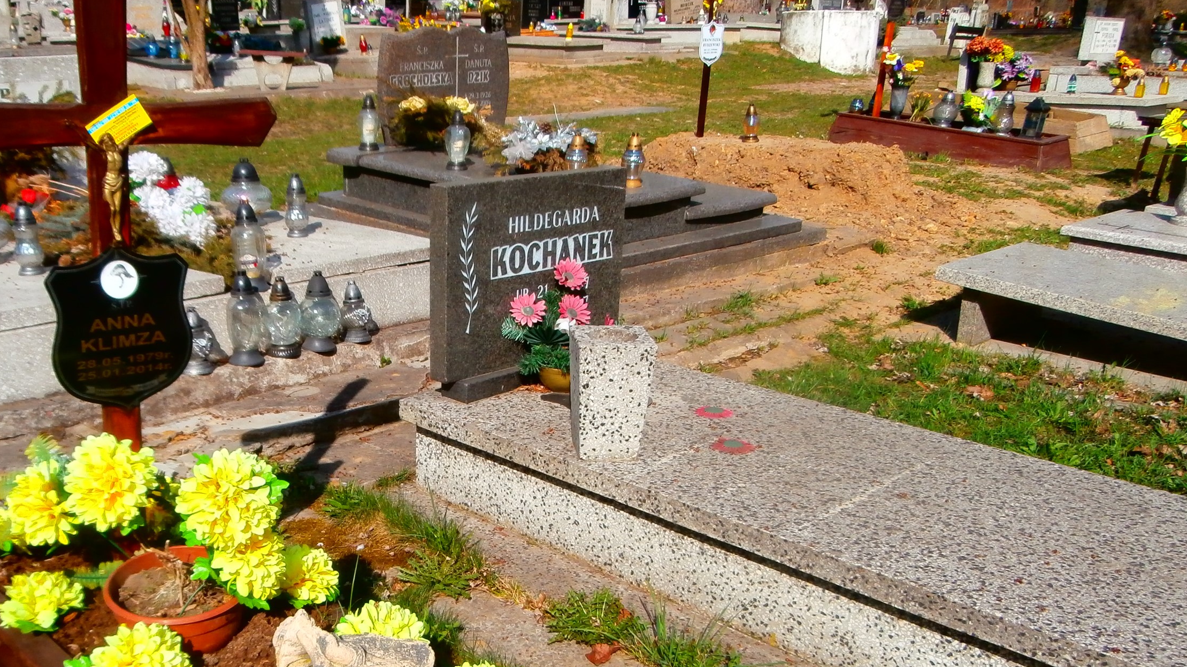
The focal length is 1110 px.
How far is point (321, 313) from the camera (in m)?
3.90
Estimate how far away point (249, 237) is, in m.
4.08
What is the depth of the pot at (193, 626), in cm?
189.2
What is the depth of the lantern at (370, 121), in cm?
635.0
